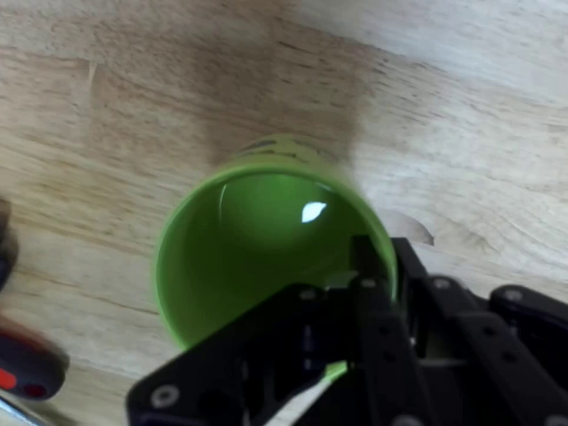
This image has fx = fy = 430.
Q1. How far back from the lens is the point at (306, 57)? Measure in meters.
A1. 0.243

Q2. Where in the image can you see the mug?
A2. (266, 236)

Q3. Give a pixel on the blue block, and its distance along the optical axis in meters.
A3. not in the image

